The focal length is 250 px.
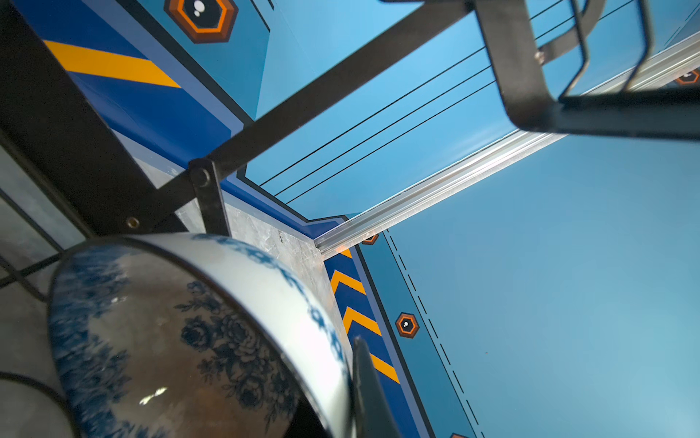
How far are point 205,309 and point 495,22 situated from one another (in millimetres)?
168

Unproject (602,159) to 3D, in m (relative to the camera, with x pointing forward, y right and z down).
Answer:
(0.474, 0.506, -0.095)

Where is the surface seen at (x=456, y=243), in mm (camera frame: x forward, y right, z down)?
(516, 242, 62)

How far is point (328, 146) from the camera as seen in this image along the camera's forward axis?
0.34 m

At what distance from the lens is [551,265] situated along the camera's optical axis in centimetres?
45.3

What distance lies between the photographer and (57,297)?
8.1 cm

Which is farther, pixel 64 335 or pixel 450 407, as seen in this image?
pixel 450 407

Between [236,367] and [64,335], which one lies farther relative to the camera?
[236,367]

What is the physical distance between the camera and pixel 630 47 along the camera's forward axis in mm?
413

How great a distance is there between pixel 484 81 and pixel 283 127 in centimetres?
37.0

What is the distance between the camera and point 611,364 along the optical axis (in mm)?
390

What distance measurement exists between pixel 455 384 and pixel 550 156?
0.46 metres

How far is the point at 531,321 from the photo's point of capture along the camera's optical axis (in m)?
0.44

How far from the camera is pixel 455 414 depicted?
1.421 ft

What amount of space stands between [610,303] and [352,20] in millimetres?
568

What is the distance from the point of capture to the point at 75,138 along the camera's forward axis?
109 mm

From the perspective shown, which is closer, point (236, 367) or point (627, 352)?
point (236, 367)

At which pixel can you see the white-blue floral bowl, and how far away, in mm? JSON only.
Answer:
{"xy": [170, 342], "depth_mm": 116}
